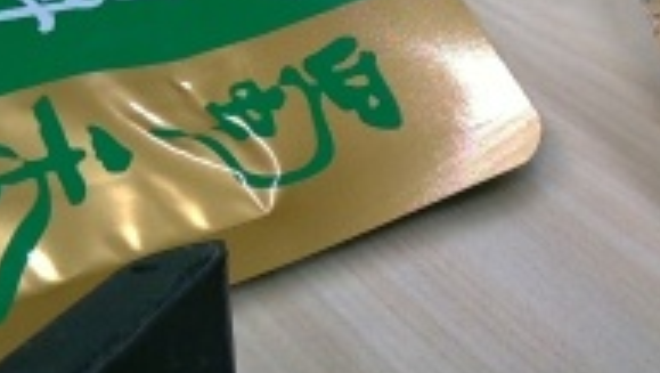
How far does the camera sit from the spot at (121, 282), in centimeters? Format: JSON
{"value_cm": 8.4}

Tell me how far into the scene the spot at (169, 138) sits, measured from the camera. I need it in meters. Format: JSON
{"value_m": 0.160}

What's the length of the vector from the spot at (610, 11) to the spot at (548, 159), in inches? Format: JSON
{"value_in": 1.9}

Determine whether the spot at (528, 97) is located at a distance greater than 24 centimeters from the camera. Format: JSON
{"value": false}

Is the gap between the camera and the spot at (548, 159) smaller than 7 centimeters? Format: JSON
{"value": false}

